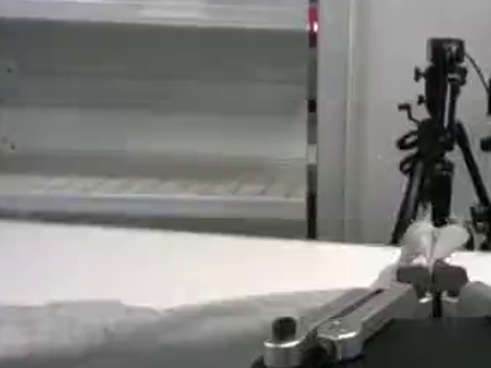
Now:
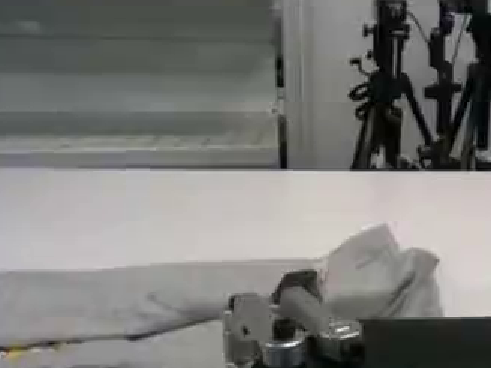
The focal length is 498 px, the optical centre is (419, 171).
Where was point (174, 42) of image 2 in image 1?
[216, 82]
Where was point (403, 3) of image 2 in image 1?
[460, 44]
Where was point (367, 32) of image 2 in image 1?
[419, 75]
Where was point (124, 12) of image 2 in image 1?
[169, 50]
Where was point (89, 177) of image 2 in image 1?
[63, 236]
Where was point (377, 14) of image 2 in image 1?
[432, 55]
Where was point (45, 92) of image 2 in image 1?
[86, 129]
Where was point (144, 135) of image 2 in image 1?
[172, 179]
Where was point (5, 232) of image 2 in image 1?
out of view
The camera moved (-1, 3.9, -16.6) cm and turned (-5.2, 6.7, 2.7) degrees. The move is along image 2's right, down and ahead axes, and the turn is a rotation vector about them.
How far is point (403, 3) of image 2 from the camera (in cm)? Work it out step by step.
Same point in image 1: (460, 44)
Lens distortion: small
Corrected for the turn = (460, 44) rotated by (5.2, -6.7, -2.7) degrees = (395, -6)
Disparity in y = -6 − 3 = -9 px, too small to triangulate
Depth ≈ 110.1 cm
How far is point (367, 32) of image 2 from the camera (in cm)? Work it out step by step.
Same point in image 1: (419, 75)
Lens distortion: small
Corrected for the turn = (419, 75) rotated by (5.2, -6.7, -2.7) degrees = (354, 28)
Disparity in x = 354 − 367 = -13 px
Pixels from centre = 354 − 419 = -65 px
Depth = (focal length × move right − pixels from centre × move ahead) ÷ disparity = (498 × (-1) − (-65) × (-16.6)) ÷ (-13) = (-498 − 1079) ÷ (-13) = -1577 ÷ (-13) = 121.3 cm
